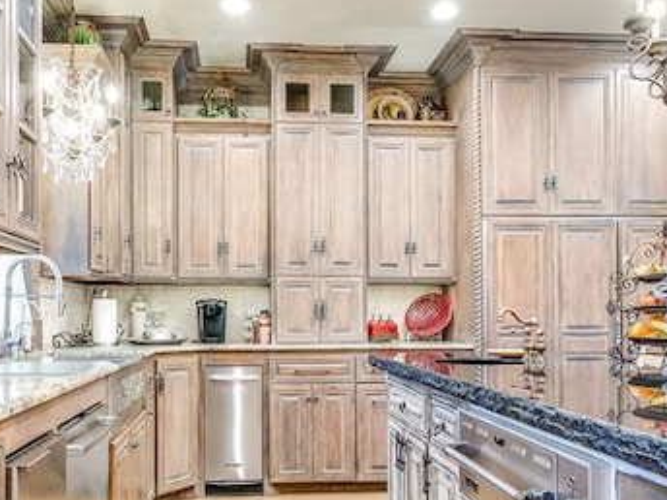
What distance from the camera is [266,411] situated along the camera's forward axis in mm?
3976

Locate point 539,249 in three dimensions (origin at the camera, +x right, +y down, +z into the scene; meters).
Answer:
(1.37, 0.01, 4.35)

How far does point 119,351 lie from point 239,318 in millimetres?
1471

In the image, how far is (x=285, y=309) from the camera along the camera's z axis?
14.1ft

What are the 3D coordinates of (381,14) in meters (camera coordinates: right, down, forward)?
(0.27, -1.43, 4.05)

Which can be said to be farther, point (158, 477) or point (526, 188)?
point (526, 188)

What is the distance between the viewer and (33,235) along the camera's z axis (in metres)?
2.36

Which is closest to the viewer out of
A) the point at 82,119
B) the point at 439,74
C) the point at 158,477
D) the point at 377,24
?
the point at 82,119

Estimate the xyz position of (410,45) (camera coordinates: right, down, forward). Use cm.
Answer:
(51, -140, 457)

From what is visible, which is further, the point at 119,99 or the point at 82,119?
the point at 119,99

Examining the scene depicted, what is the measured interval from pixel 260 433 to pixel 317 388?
470 mm

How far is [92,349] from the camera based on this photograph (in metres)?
3.41

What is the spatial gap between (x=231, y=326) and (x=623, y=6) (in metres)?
3.25

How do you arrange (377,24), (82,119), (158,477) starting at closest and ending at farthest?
(82,119) → (158,477) → (377,24)

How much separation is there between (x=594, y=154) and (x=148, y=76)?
121 inches

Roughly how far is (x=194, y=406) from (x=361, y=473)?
1189mm

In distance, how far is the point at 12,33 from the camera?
2.14 metres

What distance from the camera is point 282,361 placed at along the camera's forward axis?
13.2ft

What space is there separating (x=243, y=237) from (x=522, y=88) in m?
2.14

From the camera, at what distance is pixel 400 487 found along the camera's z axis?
7.75ft

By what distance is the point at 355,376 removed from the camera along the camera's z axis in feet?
13.4

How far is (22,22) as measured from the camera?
90.3 inches
